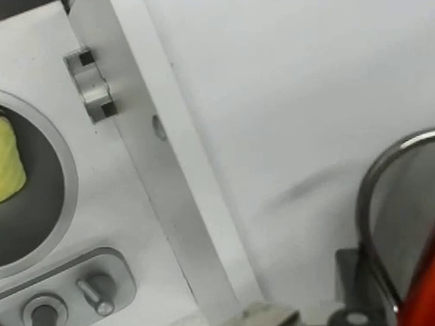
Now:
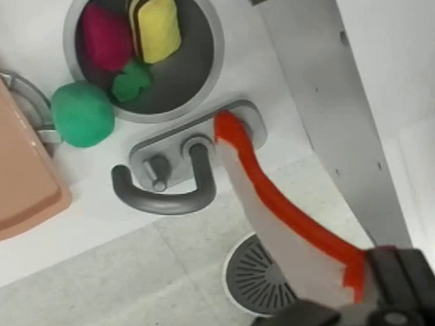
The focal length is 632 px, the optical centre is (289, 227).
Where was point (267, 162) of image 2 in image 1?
[134, 325]
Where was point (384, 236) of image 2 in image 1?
out of view
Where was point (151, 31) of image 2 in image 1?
out of view
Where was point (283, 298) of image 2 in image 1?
out of view
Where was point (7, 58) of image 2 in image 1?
out of view
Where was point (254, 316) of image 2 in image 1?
out of view
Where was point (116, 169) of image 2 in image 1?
out of view
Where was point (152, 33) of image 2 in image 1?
out of view
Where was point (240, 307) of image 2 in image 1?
out of view
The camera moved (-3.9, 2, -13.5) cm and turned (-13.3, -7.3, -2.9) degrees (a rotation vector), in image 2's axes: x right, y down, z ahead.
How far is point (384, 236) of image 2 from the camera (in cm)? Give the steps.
Same point in image 1: out of view, so can't triangulate
Estimated depth: about 46.1 cm
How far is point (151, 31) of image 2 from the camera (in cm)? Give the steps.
Same point in image 1: out of view, so can't triangulate
Estimated depth: about 66.7 cm
